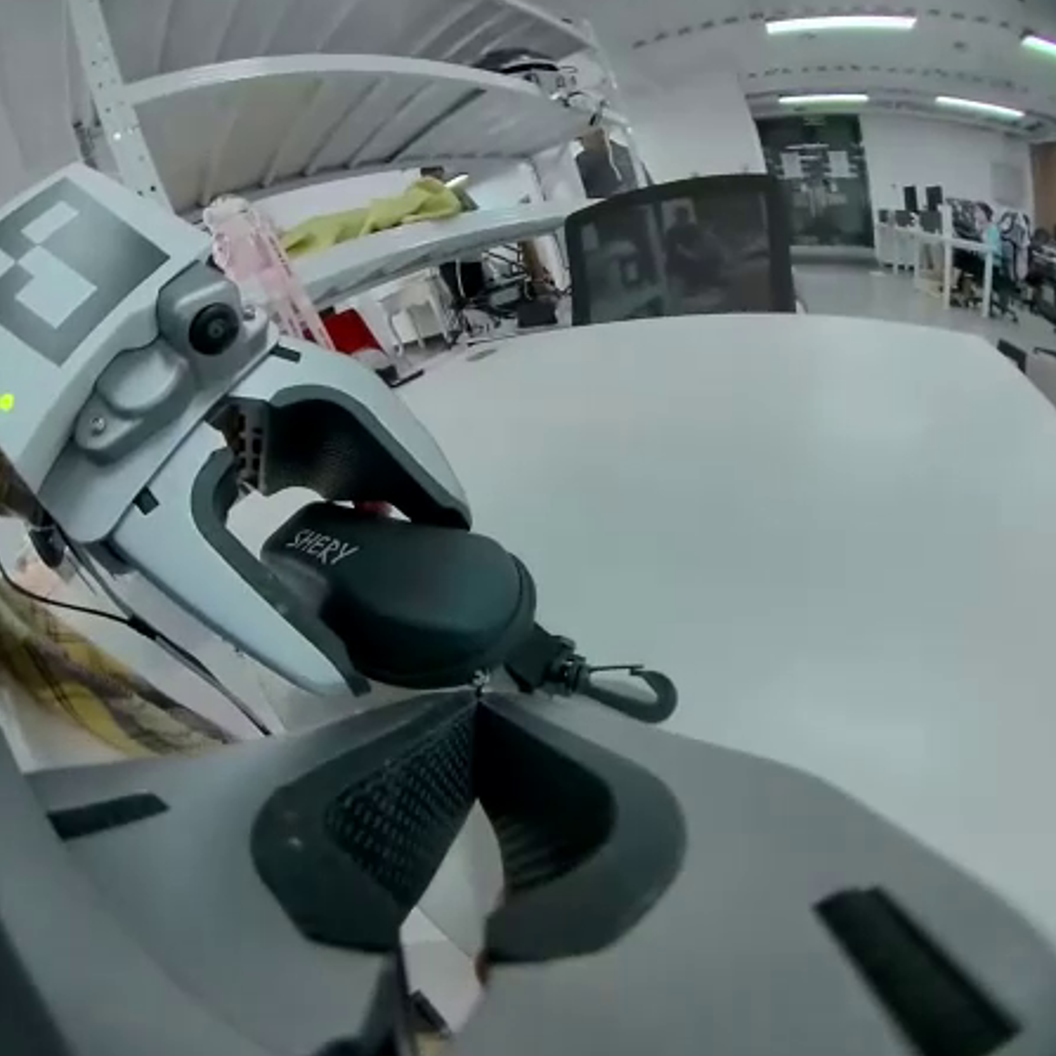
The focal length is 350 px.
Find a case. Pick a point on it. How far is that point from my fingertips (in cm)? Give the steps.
Where the fingertips would meet: at (455, 685), depth ≈ 10.7 cm
Case: at (400, 589), depth ≈ 12.0 cm
Ahead = object depth − fingertip depth = 12.0 − 10.7 = 1.3 cm
Right of the fingertips ≈ -2.0 cm
Down from the fingertips ≈ -2.8 cm
Straight-line distance = √(ahead² + right² + down²) = √(1.3² + (-2.0)² + (-2.8)²) = 3.7 cm
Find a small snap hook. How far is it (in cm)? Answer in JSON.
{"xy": [622, 688], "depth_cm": 12.3}
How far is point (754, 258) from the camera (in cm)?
47.8
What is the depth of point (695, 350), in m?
0.332
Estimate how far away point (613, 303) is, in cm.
70.3
